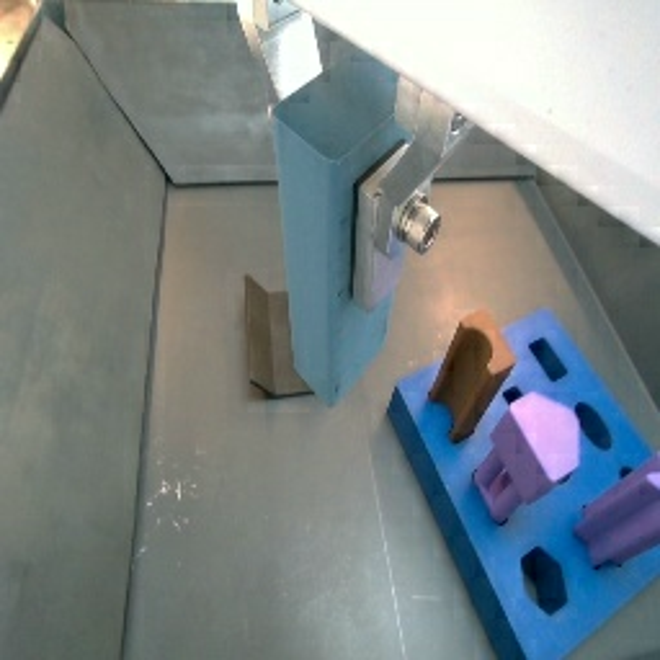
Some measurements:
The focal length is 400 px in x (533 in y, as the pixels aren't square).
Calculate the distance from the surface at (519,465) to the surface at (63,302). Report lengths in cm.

About 45.0 cm.

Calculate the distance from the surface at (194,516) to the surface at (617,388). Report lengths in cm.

About 54.2 cm.

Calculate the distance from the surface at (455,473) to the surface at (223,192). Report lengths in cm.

About 46.6 cm.

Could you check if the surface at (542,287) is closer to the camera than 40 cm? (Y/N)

N.

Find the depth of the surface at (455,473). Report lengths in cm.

About 40.2 cm.

